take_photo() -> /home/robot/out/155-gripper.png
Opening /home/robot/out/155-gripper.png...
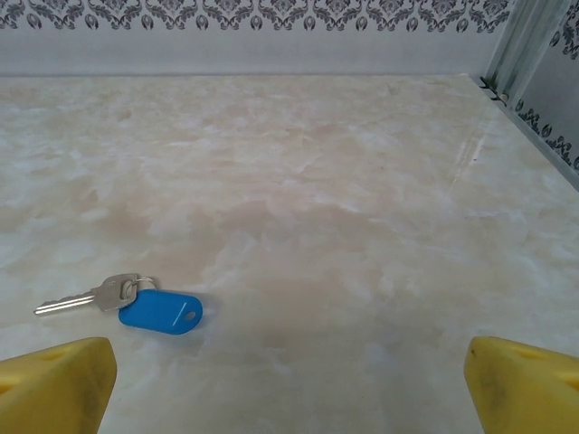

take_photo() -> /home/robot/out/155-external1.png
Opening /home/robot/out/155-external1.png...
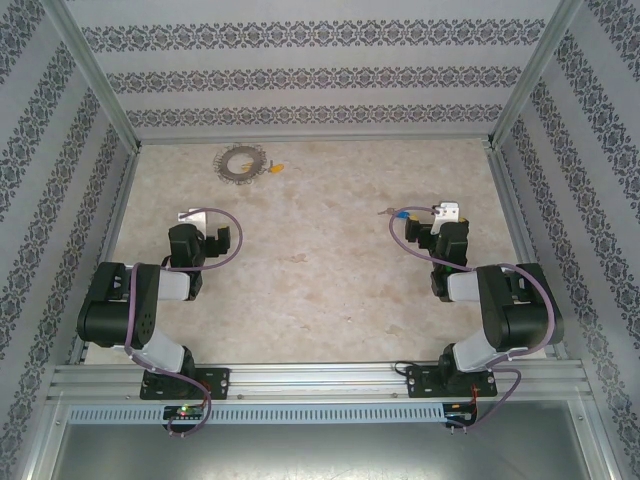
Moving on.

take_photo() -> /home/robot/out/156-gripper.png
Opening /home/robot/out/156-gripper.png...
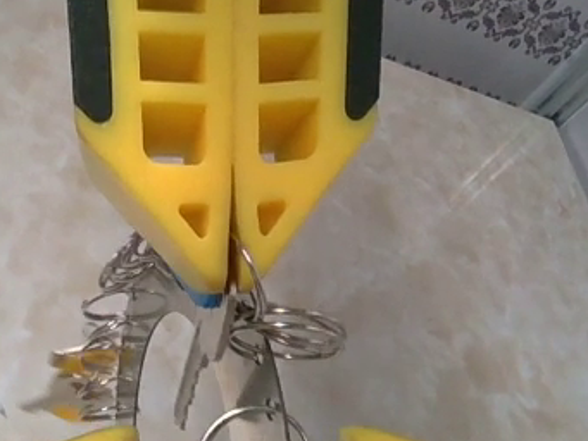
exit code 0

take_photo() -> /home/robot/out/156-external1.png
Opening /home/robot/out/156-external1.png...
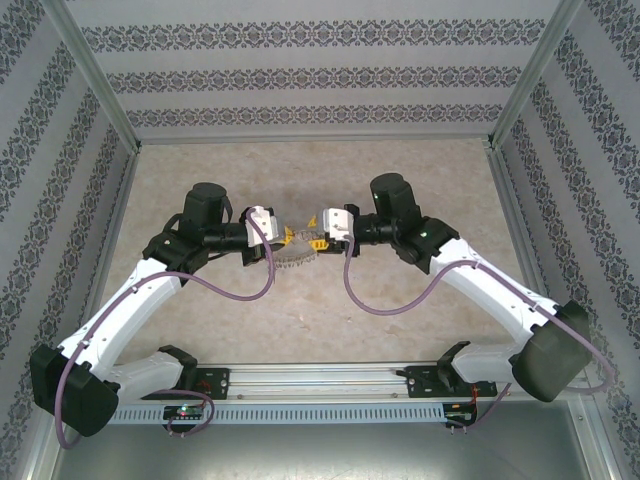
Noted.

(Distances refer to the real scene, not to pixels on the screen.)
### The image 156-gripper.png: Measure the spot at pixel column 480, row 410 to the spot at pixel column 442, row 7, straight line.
454 mm

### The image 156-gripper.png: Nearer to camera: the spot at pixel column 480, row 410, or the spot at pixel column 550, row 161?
the spot at pixel column 480, row 410

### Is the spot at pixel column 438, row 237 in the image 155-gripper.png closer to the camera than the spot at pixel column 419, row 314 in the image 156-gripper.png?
yes

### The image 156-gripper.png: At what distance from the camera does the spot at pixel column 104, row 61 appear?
102 mm

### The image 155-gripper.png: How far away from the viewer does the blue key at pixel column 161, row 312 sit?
181 mm

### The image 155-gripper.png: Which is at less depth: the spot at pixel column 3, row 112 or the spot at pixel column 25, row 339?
the spot at pixel column 25, row 339

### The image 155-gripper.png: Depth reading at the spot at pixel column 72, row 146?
295 mm

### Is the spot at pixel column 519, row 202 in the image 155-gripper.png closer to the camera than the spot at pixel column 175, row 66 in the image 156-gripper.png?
no

